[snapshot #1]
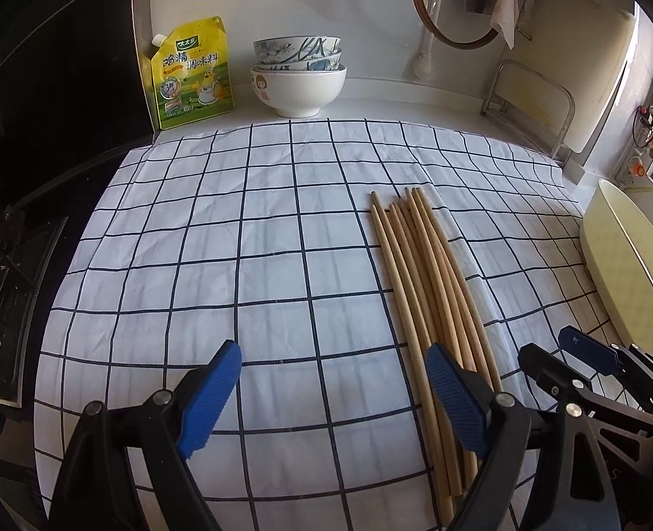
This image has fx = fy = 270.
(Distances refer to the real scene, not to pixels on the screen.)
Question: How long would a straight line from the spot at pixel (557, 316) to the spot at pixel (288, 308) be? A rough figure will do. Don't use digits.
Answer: twenty-two centimetres

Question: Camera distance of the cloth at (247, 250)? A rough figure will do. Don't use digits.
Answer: nineteen centimetres

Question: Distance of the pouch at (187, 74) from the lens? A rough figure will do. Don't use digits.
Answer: twenty-nine centimetres

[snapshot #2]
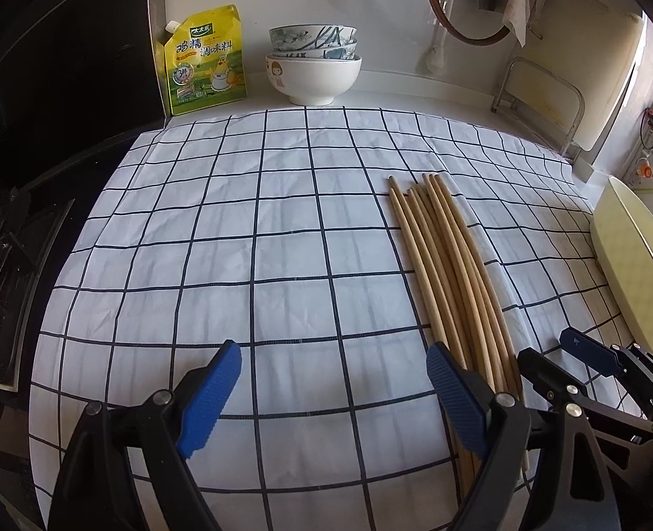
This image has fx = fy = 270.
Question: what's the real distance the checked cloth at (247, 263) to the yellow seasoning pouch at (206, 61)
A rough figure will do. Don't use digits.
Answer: thirty-six centimetres

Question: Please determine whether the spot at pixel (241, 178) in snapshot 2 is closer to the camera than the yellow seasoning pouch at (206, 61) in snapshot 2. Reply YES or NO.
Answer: YES

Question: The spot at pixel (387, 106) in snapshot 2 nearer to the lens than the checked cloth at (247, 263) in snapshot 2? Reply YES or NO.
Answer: NO

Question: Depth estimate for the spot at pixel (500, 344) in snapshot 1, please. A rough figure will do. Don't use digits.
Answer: fifteen centimetres

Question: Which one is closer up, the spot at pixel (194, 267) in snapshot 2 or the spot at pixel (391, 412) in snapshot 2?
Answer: the spot at pixel (391, 412) in snapshot 2

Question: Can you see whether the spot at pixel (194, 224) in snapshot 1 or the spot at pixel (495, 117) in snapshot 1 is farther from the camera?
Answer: the spot at pixel (495, 117) in snapshot 1

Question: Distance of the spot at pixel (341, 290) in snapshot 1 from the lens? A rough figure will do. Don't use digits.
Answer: seventeen centimetres

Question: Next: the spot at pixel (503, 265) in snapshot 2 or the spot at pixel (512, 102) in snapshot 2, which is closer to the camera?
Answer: the spot at pixel (503, 265) in snapshot 2

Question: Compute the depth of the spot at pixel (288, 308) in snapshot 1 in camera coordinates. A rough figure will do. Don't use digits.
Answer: sixteen centimetres

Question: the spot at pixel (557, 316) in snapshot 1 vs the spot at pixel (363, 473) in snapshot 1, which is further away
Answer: the spot at pixel (557, 316) in snapshot 1

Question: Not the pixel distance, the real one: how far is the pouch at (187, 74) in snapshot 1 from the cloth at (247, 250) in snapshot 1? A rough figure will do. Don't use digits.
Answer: thirty-four centimetres

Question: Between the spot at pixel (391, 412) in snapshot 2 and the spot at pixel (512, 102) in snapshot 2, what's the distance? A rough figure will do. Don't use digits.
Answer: seventy-one centimetres

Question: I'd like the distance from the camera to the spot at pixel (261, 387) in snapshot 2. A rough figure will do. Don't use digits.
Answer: twelve centimetres

